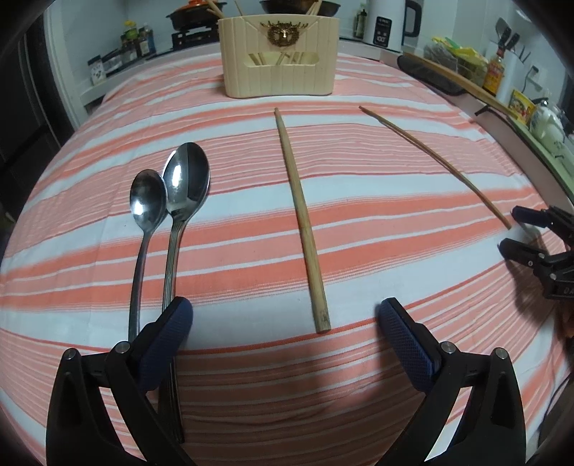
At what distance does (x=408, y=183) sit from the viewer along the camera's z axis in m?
0.164

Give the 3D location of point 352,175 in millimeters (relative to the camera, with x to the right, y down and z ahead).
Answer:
(54, -49, 165)

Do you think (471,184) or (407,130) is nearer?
(471,184)

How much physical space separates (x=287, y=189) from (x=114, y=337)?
0.503 ft

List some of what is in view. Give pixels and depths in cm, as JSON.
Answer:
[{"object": "cream utensil holder", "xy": [281, 57], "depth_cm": 21.6}]

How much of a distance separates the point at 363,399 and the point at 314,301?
5.9cm

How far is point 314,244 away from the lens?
0.130 meters

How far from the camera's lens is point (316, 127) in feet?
0.682

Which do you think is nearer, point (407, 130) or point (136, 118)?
point (407, 130)

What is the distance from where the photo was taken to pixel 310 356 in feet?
0.312

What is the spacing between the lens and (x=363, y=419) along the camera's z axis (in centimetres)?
7.4

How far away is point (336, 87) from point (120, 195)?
0.343 m

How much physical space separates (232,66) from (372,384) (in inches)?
13.61

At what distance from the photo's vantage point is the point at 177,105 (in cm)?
26.0

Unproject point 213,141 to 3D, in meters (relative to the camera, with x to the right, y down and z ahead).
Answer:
(-0.070, -0.093, 0.194)

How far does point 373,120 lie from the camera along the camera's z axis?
227mm

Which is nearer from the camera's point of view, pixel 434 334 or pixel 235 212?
pixel 434 334

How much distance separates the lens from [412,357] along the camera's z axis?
6.6 cm
